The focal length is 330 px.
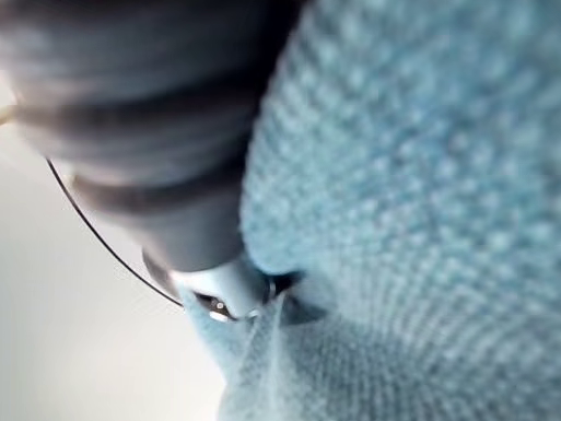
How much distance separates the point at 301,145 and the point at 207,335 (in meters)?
0.088

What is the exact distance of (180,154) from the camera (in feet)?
0.243

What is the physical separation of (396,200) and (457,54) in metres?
0.024

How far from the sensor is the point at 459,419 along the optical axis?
2.08 inches

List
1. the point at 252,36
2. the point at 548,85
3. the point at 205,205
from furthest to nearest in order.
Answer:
the point at 205,205
the point at 252,36
the point at 548,85

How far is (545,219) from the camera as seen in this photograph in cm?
4.6

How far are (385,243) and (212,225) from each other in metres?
0.050

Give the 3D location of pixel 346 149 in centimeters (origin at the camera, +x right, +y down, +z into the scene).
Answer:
(1.3, -1.2, 6.4)

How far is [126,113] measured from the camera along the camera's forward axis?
67 mm

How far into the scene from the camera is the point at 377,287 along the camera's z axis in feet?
0.217

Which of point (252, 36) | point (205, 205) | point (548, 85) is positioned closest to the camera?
point (548, 85)

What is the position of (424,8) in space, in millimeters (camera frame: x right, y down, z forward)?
(19, -27, 45)

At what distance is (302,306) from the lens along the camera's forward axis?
91 mm

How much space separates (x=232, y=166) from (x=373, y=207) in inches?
1.41

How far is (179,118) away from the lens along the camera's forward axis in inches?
2.67

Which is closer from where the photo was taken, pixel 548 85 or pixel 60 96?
pixel 548 85

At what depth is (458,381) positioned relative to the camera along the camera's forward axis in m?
0.056

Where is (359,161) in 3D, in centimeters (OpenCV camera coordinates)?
(1.5, -0.9, 6.2)

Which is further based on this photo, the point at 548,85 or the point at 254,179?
the point at 254,179

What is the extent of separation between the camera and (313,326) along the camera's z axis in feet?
0.272

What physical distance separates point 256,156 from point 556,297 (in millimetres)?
65

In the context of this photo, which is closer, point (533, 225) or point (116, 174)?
point (533, 225)

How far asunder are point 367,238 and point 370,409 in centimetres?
3.4
